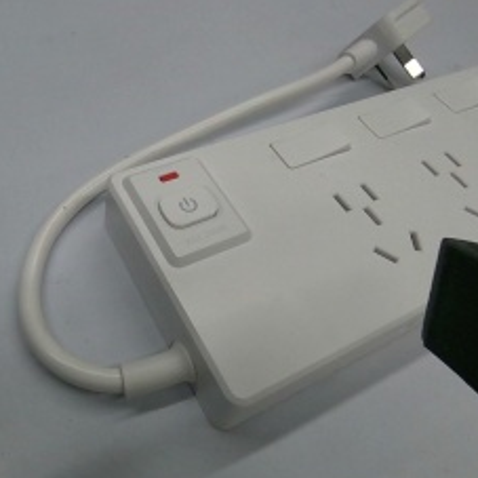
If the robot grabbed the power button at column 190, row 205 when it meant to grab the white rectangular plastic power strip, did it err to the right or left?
Left
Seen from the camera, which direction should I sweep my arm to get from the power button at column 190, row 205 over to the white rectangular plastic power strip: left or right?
Right
